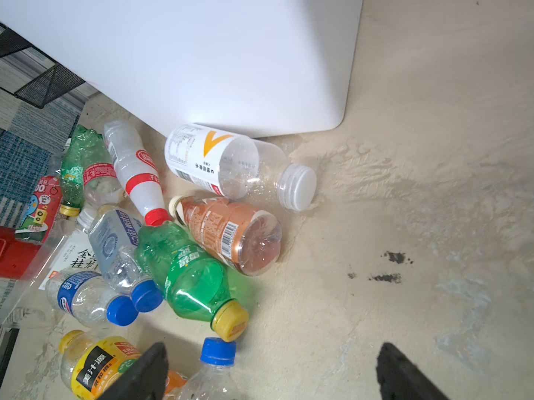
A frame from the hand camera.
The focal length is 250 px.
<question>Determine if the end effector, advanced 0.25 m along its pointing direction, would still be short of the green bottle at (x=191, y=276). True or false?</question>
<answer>False</answer>
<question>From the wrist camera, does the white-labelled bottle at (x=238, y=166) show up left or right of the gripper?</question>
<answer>Left</answer>
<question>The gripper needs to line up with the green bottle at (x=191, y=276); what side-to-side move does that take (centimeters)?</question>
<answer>7.8 cm left</answer>
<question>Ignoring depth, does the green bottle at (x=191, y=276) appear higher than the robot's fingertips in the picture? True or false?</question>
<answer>True</answer>
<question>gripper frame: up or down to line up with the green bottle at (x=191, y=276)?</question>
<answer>Down</answer>
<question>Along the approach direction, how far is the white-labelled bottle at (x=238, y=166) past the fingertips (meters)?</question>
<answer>About 0.192 m</answer>
